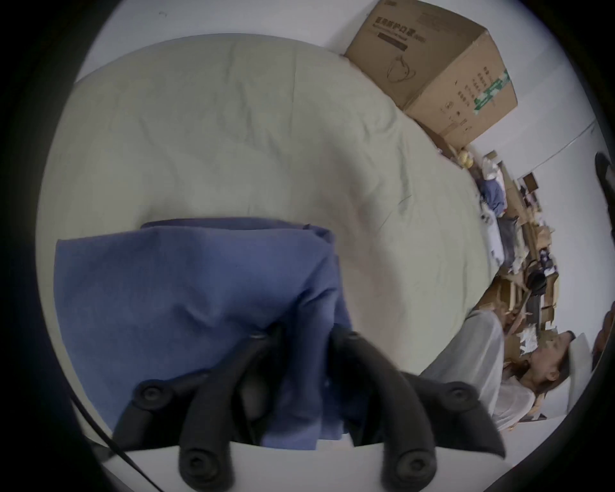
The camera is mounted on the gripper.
> Estimate the extra distance from the camera to the surface at (422, 324) compared with the surface at (164, 291). (in inches)
3.9 inches
> depth from camera for the surface at (183, 242)
(in inches)
4.1 inches
> Next, the distance between the surface at (388, 333) and the surface at (374, 249). (in inches)
3.8 inches
> Estimate depth: the surface at (351, 114). (in inches)
10.8 inches
> What's the camera's distance to the surface at (238, 261), in inches?
4.5 inches
> how far away is the surface at (164, 291) from the surface at (422, 324)
(in inches)
10.9 inches
